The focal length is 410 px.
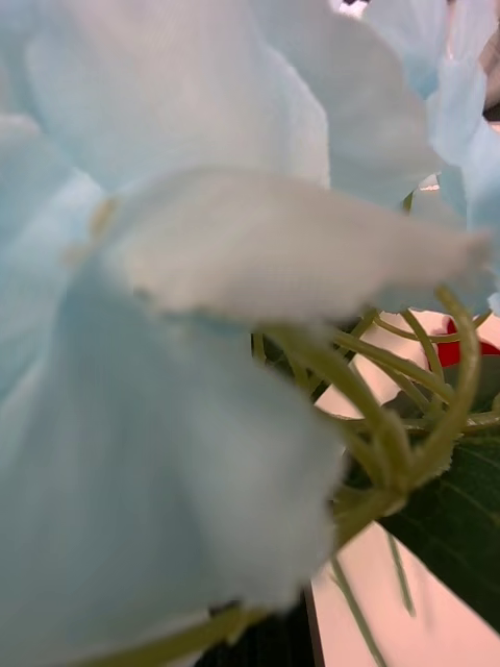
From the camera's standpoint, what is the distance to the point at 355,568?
1.135 ft

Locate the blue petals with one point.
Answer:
[188, 313]

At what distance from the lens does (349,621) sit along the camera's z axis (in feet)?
1.09

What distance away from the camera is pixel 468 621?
11.37 inches

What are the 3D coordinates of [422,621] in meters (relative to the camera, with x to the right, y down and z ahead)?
(0.133, 0.216, 0.304)

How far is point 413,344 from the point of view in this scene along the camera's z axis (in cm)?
41.0

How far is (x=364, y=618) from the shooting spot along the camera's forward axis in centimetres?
32.7

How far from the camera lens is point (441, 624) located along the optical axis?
0.974 feet

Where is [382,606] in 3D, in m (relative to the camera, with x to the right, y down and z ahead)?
(0.110, 0.217, 0.324)

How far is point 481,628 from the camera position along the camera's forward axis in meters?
0.28

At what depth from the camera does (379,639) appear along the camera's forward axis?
1.038ft
